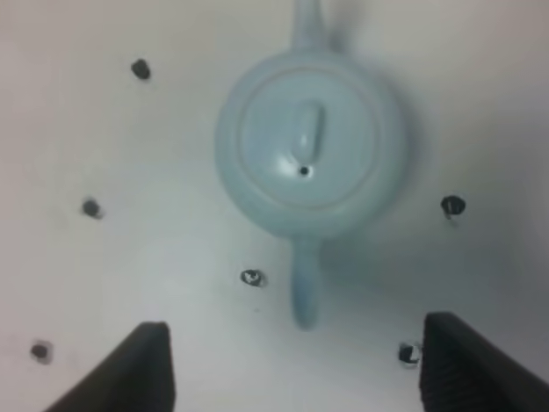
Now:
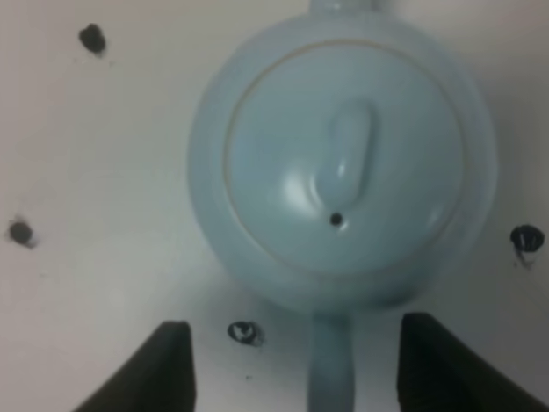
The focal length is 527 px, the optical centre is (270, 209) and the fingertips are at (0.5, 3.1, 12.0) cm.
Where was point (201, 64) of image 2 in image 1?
[218, 85]
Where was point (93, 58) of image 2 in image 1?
[141, 83]
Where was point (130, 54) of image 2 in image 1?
[168, 80]
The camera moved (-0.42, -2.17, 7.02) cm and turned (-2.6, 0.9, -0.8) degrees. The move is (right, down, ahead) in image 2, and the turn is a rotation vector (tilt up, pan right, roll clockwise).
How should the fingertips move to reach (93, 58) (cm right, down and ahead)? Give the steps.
Match in image 1: (141, 83)
Lens distortion: small
Corrected for the turn = (141, 83) rotated by (2.6, -0.9, 0.8) degrees = (133, 55)
Shift in x = 133 - 93 = 40 px
Pixels from centre = 133 - 270 = -137 px
Depth = (focal length * move right - pixels from centre * move ahead) / shift = (527 * (-0.42) - (-137) * 7.02) / 40 = (-221.34 - (-961.74)) / 40 = 740.4 / 40 = 18.5 cm
Right of the camera ~ -6.1 cm
Down from the camera ~ -5.2 cm
From the fingertips = (right, down, depth) - fingertips = (-6.1, -5.2, 18.5) - (0.5, 3.1, 12.0) = (-6.6, -8.3, 6.5) cm
If I closed now, would that point be between the fingertips? no
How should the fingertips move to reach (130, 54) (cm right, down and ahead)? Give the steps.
Match in image 1: (168, 80)
Lens distortion: small
Corrected for the turn = (168, 80) rotated by (2.6, -0.9, 0.8) degrees = (160, 52)
Shift in x = 160 - 130 = 30 px
Pixels from centre = 160 - 270 = -110 px
Depth = (focal length * move right - pixels from centre * move ahead) / shift = (527 * (-0.42) - (-110) * 7.02) / 30 = (-221.34 - (-772.2)) / 30 = 550.86 / 30 = 18.4 cm
Right of the camera = (x - centre x) * depth / focal length = (130 - 270) * 18.4 / 527 = -4.9 cm
Down from the camera = (y - centre y) * depth / focal length = (54 - 209) * 18.4 / 527 = -5.4 cm
From the fingertips = (right, down, depth) - fingertips = (-4.9, -5.4, 18.4) - (0.5, 3.1, 12.0) = (-5.4, -8.5, 6.4) cm
If I closed now, would that point be between the fingertips? no
